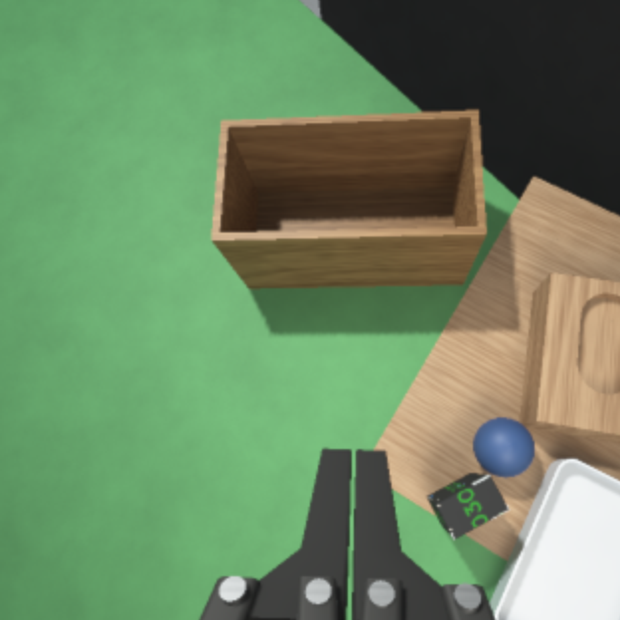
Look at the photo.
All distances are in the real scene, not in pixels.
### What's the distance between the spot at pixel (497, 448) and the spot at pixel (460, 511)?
About 7 cm.

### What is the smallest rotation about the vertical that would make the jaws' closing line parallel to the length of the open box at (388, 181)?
About 1 deg.

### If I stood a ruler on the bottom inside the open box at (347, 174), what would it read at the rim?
About 11 cm.

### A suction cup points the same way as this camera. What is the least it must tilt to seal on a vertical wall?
About 69 deg.

